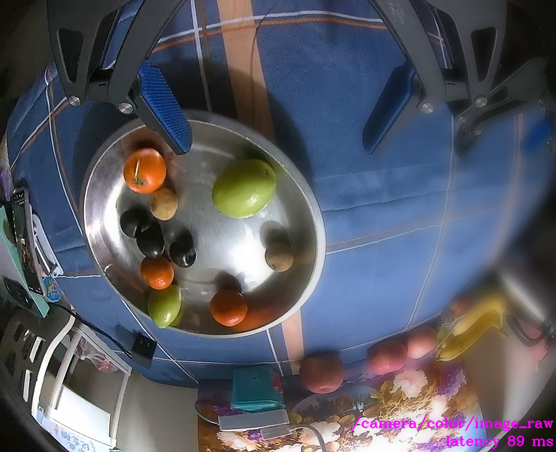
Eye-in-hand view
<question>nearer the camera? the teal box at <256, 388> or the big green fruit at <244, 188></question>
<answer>the big green fruit</answer>
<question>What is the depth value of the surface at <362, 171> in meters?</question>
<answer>0.174 m</answer>
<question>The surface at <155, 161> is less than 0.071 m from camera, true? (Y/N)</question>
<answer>N</answer>
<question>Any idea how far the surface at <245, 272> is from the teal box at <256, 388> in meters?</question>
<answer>0.234 m</answer>
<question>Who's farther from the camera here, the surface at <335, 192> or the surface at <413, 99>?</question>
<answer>the surface at <335, 192></answer>
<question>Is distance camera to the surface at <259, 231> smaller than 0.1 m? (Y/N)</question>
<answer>N</answer>
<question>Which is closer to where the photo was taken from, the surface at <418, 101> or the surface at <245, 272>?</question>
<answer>the surface at <418, 101></answer>
